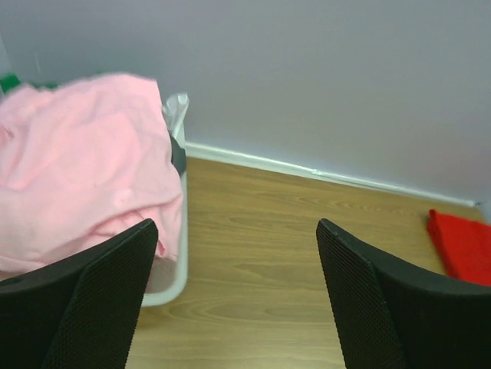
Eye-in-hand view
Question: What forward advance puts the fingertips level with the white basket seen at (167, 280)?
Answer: 2.7 in.

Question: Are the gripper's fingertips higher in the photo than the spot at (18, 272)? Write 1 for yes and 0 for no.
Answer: 1.

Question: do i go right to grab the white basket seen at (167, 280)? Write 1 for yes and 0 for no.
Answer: 0

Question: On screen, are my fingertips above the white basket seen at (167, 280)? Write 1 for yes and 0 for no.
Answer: 1.

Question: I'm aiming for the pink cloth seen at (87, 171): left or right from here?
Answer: Left.

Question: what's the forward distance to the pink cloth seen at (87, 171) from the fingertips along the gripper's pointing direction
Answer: 5.6 in.

